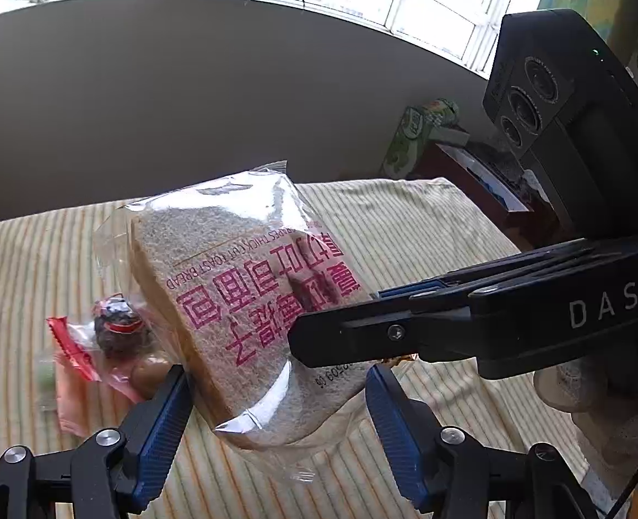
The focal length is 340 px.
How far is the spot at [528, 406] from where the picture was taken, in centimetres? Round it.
Roughly 24 cm from the viewpoint.
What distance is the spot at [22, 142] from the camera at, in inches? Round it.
Estimated at 18 in.
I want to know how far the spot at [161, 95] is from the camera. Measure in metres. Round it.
The depth is 0.57 m.
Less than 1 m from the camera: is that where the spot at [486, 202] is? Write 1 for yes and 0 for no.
1
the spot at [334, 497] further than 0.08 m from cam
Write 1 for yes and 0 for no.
1
